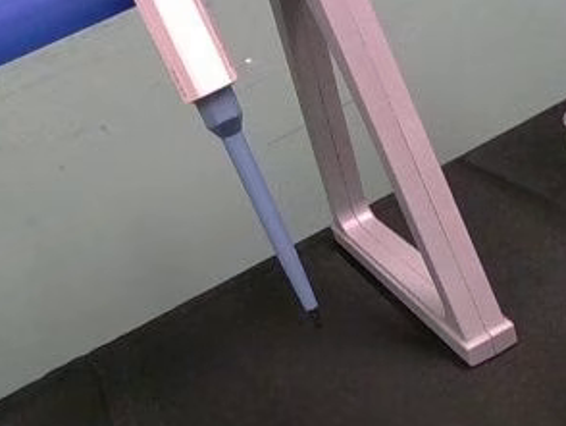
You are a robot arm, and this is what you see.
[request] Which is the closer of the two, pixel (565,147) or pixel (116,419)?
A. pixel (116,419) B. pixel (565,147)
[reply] A
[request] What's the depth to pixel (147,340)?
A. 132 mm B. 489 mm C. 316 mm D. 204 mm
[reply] B
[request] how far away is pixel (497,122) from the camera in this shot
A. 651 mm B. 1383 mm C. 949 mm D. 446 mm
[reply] C
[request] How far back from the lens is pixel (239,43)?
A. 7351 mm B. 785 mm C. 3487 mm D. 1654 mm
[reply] B
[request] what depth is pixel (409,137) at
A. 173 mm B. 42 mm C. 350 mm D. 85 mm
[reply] C
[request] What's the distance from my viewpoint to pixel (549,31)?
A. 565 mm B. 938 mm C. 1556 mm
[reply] B
